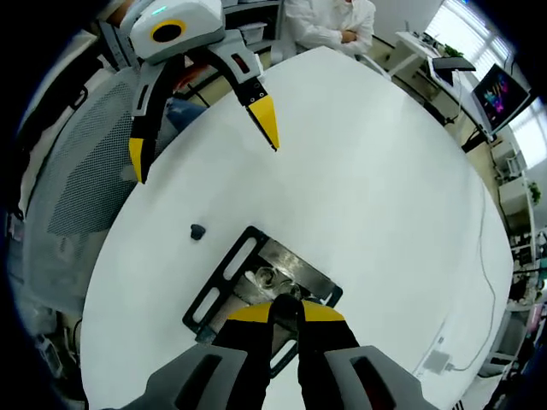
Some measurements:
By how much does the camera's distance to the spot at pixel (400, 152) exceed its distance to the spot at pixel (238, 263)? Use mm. 60
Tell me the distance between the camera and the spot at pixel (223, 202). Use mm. 211
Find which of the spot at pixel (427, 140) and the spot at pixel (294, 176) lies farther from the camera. spot at pixel (427, 140)
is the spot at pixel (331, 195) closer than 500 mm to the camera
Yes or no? Yes
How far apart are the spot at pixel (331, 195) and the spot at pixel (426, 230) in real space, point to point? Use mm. 180
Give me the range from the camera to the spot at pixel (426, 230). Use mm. 228
